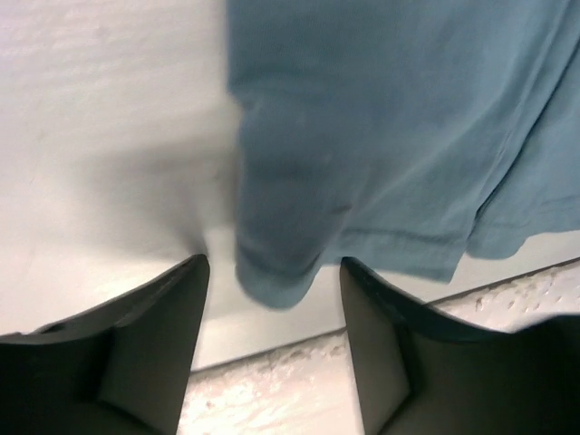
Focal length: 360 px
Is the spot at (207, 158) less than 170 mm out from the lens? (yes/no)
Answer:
yes
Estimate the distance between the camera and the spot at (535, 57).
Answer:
128 mm
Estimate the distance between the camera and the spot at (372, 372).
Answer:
89 mm
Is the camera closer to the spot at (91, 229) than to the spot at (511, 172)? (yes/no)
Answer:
yes
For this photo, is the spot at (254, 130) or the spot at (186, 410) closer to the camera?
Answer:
the spot at (254, 130)
